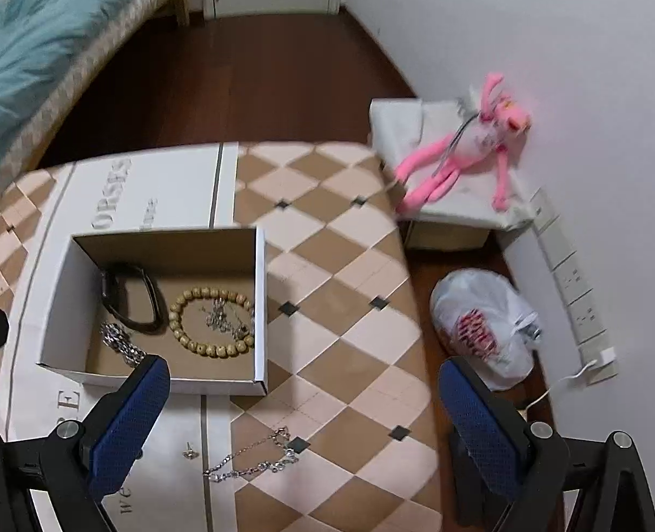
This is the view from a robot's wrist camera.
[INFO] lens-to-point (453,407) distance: 0.095 m
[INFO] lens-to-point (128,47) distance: 1.462 m
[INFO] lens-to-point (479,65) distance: 0.751 m
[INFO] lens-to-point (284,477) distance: 0.223 m
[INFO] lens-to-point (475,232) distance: 0.766 m
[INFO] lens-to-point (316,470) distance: 0.229 m
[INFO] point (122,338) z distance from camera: 0.255 m
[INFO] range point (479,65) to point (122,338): 1.016 m
